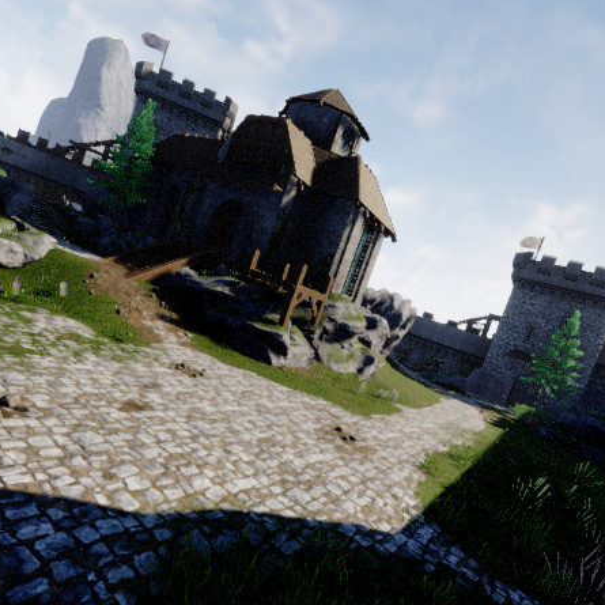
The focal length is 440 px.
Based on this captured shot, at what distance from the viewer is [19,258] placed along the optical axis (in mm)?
17543

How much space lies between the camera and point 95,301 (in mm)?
17436

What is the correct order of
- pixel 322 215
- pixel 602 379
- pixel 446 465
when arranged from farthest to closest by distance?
1. pixel 602 379
2. pixel 322 215
3. pixel 446 465

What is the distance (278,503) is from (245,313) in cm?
1396

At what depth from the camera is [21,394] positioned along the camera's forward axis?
770 cm

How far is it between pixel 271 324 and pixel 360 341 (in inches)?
296

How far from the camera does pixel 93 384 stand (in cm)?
957

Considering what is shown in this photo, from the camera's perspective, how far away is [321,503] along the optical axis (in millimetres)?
8007

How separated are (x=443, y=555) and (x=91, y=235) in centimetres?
2637

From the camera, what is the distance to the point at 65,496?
17.5 feet

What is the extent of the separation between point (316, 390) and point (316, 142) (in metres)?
18.4

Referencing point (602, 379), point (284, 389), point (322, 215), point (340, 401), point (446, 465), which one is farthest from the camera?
point (602, 379)

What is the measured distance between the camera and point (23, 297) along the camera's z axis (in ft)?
51.8

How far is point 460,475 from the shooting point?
43.1 ft

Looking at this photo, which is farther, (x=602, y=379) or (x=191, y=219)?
(x=602, y=379)

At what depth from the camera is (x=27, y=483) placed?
17.5 feet

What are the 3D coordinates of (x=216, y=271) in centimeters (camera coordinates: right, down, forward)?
(-441, -153, 2215)

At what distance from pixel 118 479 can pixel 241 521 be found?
196 centimetres

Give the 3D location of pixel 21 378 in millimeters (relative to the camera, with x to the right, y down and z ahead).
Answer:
(-5701, 1551, 8443)

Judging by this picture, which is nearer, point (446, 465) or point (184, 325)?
point (446, 465)

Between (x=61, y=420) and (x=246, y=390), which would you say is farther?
(x=246, y=390)

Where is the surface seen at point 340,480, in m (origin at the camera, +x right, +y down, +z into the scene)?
(0.81, 3.89, 9.24)

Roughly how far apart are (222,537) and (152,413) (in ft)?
12.5
